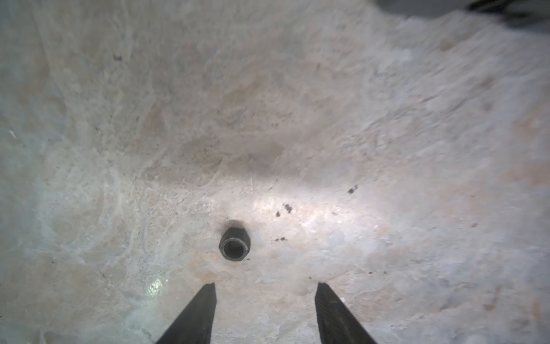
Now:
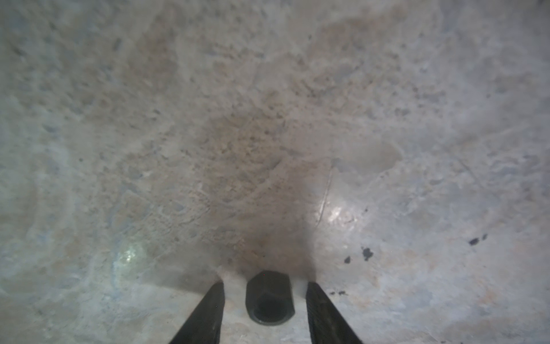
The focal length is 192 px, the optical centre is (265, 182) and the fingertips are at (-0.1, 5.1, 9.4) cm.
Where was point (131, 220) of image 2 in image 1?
[151, 204]
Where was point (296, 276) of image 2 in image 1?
[250, 229]
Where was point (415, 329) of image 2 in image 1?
[345, 263]
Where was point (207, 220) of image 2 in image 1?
[191, 199]
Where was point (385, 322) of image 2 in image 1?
[321, 259]
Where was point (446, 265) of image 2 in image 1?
[342, 209]
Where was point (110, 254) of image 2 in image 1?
[141, 228]
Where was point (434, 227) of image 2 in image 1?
[321, 185]
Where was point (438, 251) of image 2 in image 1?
[332, 201]
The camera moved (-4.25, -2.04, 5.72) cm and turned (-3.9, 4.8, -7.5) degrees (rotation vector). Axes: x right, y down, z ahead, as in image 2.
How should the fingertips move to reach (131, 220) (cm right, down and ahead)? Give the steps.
Match in image 1: (151, 204)
Lens distortion: small
Without the rotation = (151, 204) rotated by (3.9, -4.8, 7.5) degrees = (127, 175)
Disparity in y = 175 - 220 = -45 px
Pixels from centre = 175 - 182 = -7 px
Depth = (focal length * move down - pixels from centre * move ahead) / disparity = (192 * (-2.04) - (-7) * 5.72) / (-45) = (-391.68 - (-40.04)) / (-45) = -351.64 / (-45) = 7.8 cm
Right of the camera: about -5.4 cm
Down from the camera: about 1.4 cm
Offset = (right, down, depth) - fingertips = (-5.4, 1.4, 7.8) - (-0.1, 5.1, 9.4) = (-5.3, -3.7, -1.6) cm
Between the fingers? no
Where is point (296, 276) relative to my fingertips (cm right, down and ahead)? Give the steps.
Match in image 1: (250, 229)
Lens distortion: small
Without the rotation = (250, 229) rotated by (3.9, -4.8, 7.5) degrees = (229, 212)
Disparity in x = 229 - 296 = -67 px
Pixels from centre = 229 - 265 = -36 px
Depth = (focal length * move right - pixels from centre * move ahead) / disparity = (192 * (-4.25) - (-36) * 5.72) / (-67) = (-816 - (-205.92)) / (-67) = -610.08 / (-67) = 9.1 cm
Right of the camera: about 1.4 cm
Down from the camera: about 4.1 cm
Offset = (right, down, depth) - fingertips = (1.4, 4.1, 9.1) - (-0.1, 5.1, 9.4) = (1.5, -1.0, -0.3) cm
Between the fingers? maybe
